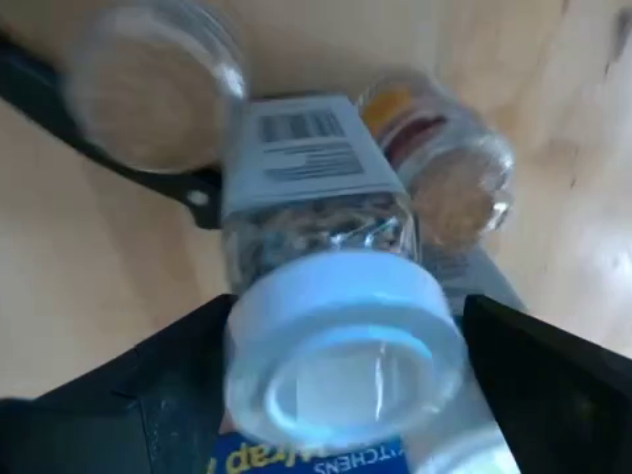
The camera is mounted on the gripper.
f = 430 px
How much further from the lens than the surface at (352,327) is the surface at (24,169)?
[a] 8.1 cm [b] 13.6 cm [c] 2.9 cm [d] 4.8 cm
[a] 8.1 cm
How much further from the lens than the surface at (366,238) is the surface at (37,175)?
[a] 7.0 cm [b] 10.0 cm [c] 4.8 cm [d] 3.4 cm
[a] 7.0 cm
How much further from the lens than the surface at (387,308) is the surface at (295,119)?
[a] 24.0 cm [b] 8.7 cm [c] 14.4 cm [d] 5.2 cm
[d] 5.2 cm
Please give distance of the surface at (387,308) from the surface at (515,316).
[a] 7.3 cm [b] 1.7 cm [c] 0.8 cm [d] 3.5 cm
[d] 3.5 cm
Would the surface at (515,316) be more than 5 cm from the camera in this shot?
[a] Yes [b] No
[a] Yes
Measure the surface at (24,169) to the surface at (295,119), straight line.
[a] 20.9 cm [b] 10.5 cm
[b] 10.5 cm
